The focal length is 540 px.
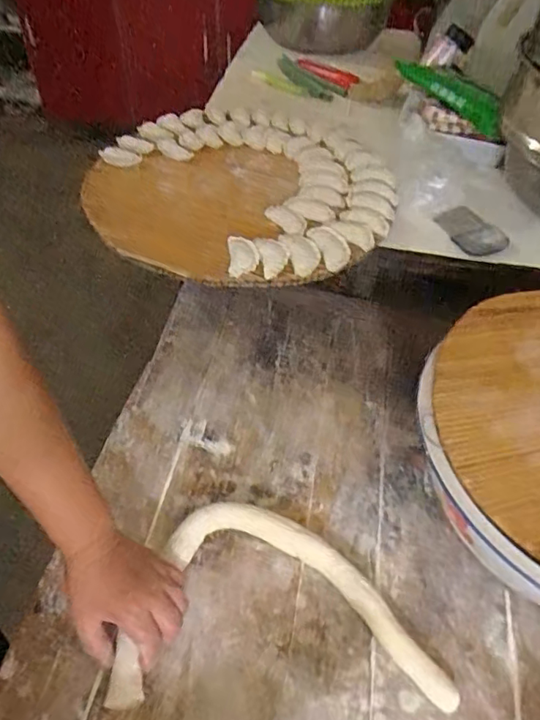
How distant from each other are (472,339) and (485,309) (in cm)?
5.4

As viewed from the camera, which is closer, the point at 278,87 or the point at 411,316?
the point at 411,316

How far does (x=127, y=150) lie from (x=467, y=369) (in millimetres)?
587

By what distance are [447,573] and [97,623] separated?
0.355 meters

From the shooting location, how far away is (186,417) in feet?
2.227

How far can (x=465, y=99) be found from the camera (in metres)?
0.837

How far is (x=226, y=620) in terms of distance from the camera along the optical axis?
529 millimetres

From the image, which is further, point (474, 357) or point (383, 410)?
point (383, 410)

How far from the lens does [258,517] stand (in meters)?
0.578

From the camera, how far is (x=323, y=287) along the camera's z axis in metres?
0.837

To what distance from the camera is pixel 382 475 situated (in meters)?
0.641

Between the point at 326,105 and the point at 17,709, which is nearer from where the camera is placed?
the point at 17,709

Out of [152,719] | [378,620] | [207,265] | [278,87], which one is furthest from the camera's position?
[278,87]

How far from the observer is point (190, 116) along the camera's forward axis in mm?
883

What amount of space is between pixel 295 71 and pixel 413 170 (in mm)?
415

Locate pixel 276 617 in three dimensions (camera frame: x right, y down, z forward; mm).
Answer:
(7, 256, 533)

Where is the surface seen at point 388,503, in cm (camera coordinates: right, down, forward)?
(13.7, 16.6, 62.0)

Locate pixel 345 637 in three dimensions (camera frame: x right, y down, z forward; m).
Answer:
(0.074, 0.272, 0.525)

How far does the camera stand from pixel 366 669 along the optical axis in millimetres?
506

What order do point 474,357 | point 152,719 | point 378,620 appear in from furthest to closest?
1. point 474,357
2. point 378,620
3. point 152,719

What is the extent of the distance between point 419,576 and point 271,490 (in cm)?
18.4

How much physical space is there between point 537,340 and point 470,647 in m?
0.330

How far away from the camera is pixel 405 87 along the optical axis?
3.097 ft
